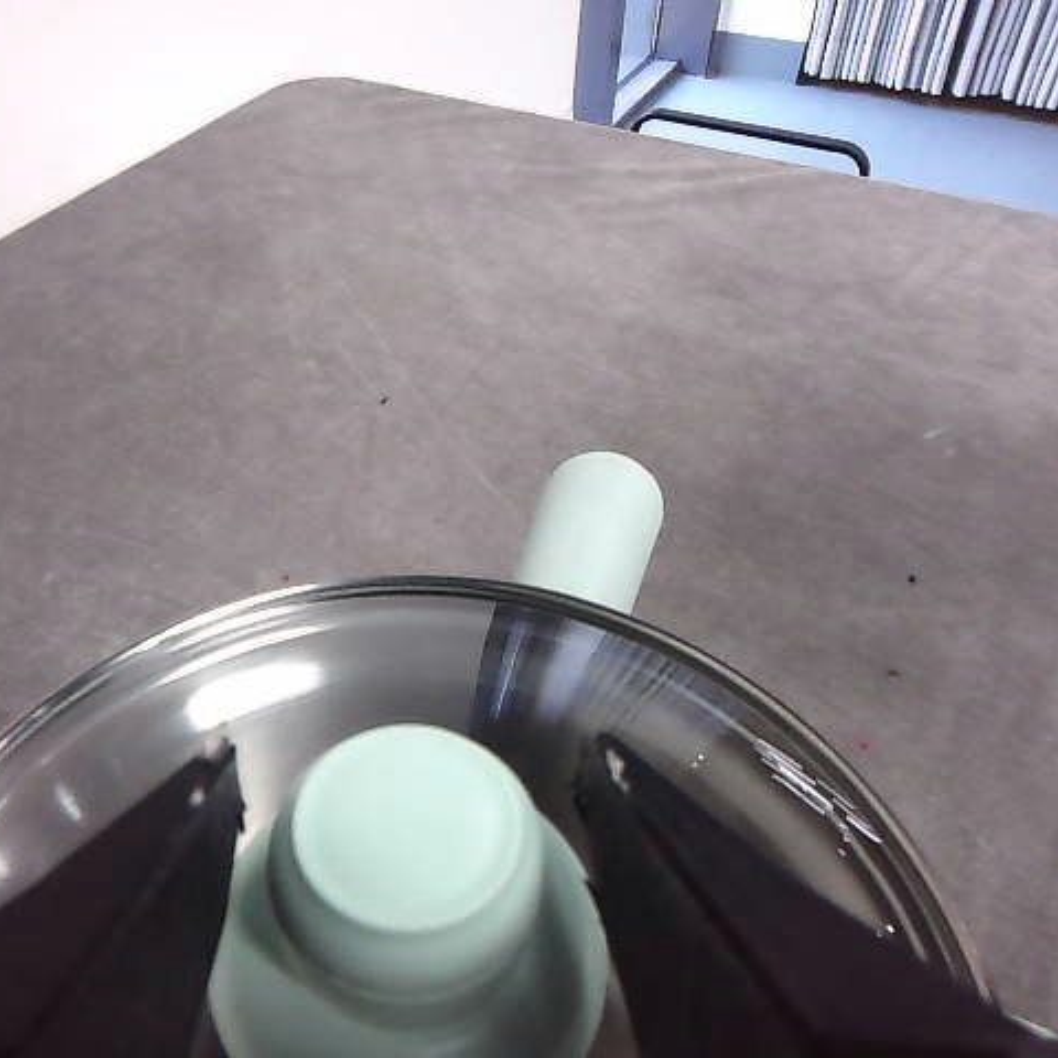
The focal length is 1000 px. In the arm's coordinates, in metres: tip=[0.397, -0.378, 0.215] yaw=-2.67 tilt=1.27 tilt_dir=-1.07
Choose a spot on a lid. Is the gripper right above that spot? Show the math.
Lid: pixel (530, 671)
Where the gripper would land: (418, 770)
Offset right in the image ≈ 0.018 m
Offset up in the image ≈ 0.054 m
Image right, in the arm's axes = (cos(yaw), sin(yaw)) = (cos(-2.67), sin(-2.67)) = (-0.891, -0.454)
Image up, in the arm's axes = (-sin(yaw), cos(yaw)) = (0.454, -0.891)
Move = offset right · image right + offset up · image up = 0.018 · (-0.891, -0.454) + 0.054 · (0.454, -0.891) = (0.008, -0.056) m
Goal = tip + move = (0.397, -0.378) + (0.008, -0.056) = (0.405, -0.434) m
Distance to move = √(0.008² + (-0.056)²) = 0.057 m
Lined up (within 0.02 m)? 0.057 ≥ 0.02, so no
